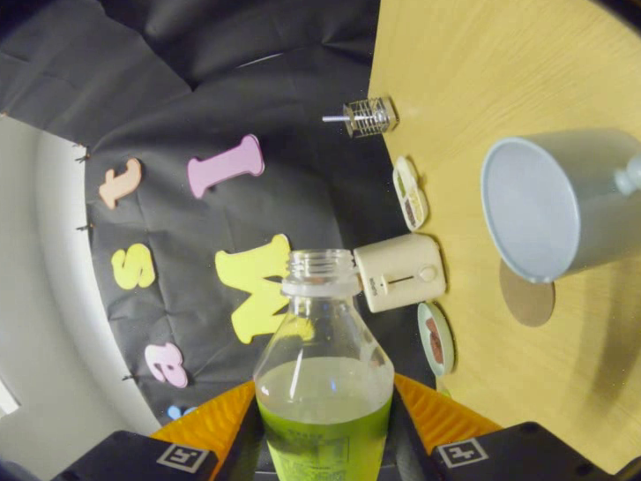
For my depth test, please say which of the small cream toaster seen at [402, 270] and the round brown coaster seen at [526, 295] is the farther object.
The small cream toaster
For my depth test, please say which of the small plate seen at [435, 338] and the point at [268, 372] is the farther object.
The small plate seen at [435, 338]
For my depth test, please say which of the green label seen at [325, 459] and the divided oval dish seen at [409, 193] is the farther object.
The divided oval dish
For my depth test, please say which of the point at [392, 219] and the point at [526, 414] is the farther object.
The point at [392, 219]
For my depth test, please say which of the point at [264, 311] and the point at [436, 350] is the farther object.
The point at [264, 311]
For my depth test, please say which of the point at [436, 237] and the point at [437, 142] is the farther object.
The point at [436, 237]
If I drew a straight line from the green label seen at [325, 459] to the small plate seen at [435, 338], how long would it be (centimetres)? No need to be exact. Say it as you would aloud.
Forty-five centimetres
